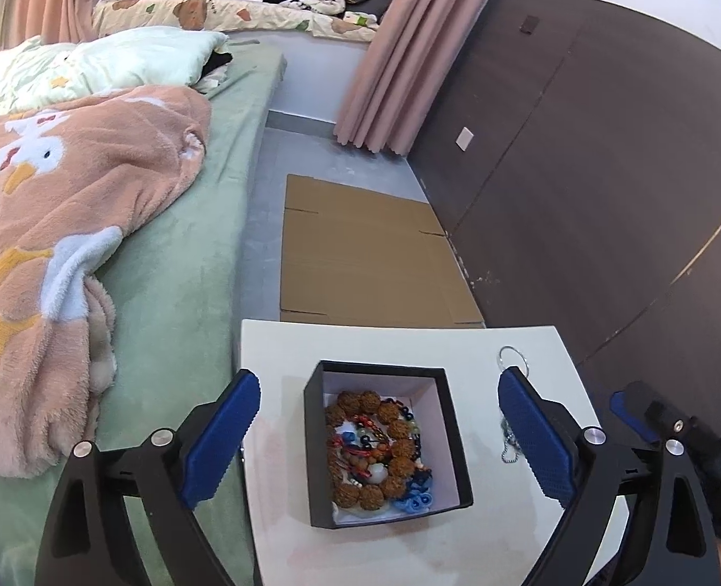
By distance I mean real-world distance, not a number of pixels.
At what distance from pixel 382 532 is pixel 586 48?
1.28m

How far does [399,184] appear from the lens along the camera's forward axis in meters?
1.53

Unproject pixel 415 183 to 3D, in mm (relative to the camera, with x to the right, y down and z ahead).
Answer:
(284, -573, 1595)

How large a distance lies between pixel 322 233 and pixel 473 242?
1.886 feet

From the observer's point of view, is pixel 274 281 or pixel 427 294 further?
pixel 427 294

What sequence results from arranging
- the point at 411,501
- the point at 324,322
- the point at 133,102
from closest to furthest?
1. the point at 411,501
2. the point at 133,102
3. the point at 324,322

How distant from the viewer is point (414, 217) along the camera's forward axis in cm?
136.2

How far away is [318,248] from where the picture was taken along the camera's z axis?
1.05 meters

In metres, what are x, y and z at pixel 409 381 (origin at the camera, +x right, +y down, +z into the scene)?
(0.040, 0.073, 0.258)

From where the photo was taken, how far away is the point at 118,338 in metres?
0.22

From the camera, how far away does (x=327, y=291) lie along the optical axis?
0.95 metres

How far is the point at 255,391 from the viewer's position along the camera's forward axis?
10.4cm

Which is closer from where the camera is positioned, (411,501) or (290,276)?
(411,501)

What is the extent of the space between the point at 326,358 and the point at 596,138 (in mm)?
939

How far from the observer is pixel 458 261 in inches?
49.71

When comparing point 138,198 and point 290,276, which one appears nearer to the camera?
point 138,198

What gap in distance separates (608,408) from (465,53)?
5.373 ft

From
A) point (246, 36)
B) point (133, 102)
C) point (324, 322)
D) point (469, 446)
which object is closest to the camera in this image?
point (469, 446)

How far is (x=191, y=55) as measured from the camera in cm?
48.0

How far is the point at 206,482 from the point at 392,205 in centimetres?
138.2

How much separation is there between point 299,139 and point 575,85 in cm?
129.6

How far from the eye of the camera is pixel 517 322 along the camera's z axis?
3.083ft

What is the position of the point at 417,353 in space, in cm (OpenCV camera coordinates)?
(5.9, 6.4, 33.2)
